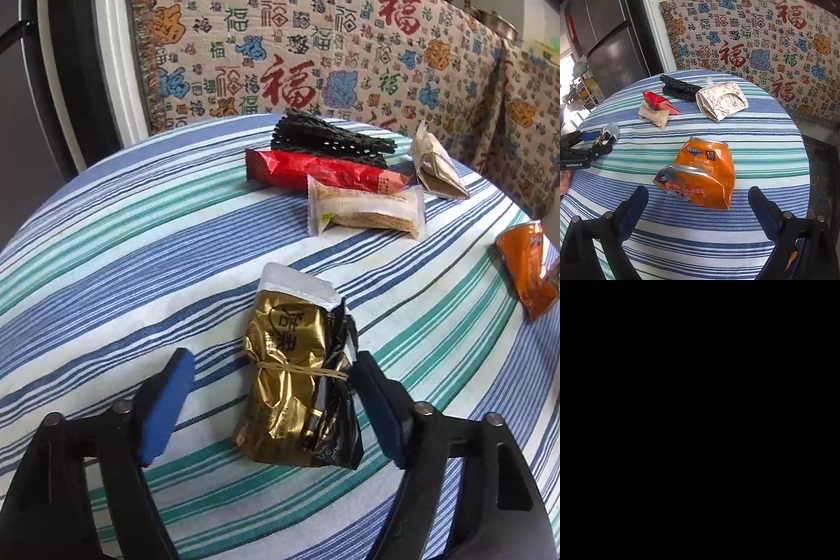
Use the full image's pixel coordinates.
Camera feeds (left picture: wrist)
Need the farther of the striped round table at (102, 267) and the red wrapper at (318, 170) from the camera. the red wrapper
I want the one farther from the camera, the surface at (105, 177) or the surface at (264, 419). the surface at (105, 177)
Tell me which of the surface at (488, 331) and the surface at (404, 94) sits nearer to the lens. the surface at (488, 331)
Find the distance between the surface at (488, 331) and the surface at (264, 419). 148 mm
So how far away from us is the surface at (340, 68) in this picture? 428 mm
Depth estimate for the surface at (389, 331), please. 132 mm
Report the point-to-point distance between the surface at (340, 68) and the striped round table at (102, 267). 578 mm
